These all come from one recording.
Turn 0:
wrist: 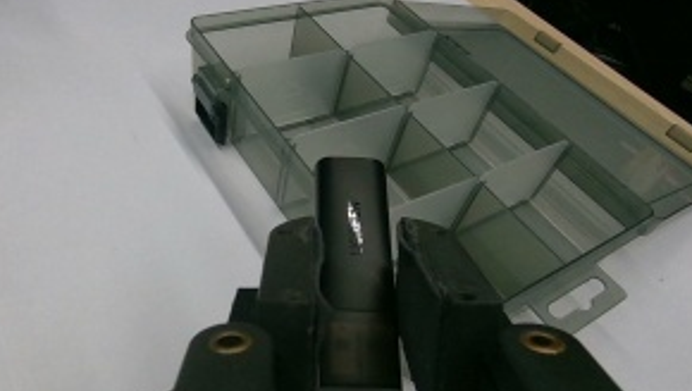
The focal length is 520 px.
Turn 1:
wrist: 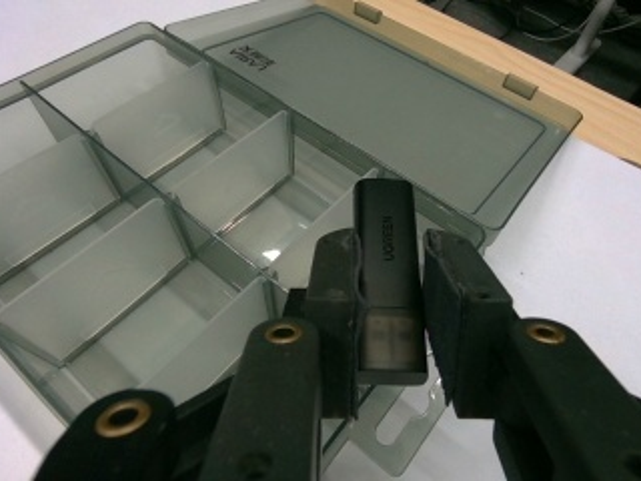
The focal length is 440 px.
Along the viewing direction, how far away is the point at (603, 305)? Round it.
About 18 cm from the camera.
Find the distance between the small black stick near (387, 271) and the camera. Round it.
Somewhere near 9 cm.
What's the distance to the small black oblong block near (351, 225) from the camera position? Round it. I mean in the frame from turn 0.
About 10 cm.
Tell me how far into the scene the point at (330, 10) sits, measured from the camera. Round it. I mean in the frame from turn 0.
Roughly 30 cm.
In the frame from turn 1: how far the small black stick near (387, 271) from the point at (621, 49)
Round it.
Somewhere around 189 cm.
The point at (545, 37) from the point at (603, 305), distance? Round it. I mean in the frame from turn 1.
174 cm
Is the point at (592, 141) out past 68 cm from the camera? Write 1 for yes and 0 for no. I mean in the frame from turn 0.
0
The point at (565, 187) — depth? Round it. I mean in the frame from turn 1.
About 22 cm from the camera.
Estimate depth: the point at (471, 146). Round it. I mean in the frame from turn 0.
30 cm or so.
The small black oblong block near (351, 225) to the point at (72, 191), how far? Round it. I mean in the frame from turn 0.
About 17 cm.
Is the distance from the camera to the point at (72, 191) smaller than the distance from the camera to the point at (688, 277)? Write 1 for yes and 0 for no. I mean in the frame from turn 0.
1
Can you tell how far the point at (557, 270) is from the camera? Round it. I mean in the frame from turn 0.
Depth: 19 cm.
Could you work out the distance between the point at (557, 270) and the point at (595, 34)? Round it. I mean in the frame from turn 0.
Just about 196 cm.
